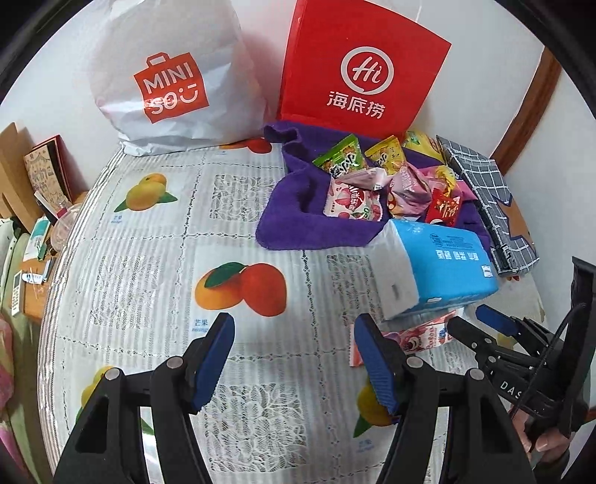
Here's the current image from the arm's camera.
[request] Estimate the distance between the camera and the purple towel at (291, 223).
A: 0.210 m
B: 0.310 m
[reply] A
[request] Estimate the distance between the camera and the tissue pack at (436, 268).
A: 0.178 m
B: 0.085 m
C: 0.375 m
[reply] A
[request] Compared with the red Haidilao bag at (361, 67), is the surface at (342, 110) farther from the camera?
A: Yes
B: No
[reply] A
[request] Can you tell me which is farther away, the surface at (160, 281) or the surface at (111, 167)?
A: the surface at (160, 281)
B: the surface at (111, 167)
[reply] B
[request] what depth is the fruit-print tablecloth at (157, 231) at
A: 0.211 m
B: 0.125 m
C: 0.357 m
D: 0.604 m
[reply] A
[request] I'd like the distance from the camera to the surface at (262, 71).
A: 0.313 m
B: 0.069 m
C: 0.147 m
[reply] A
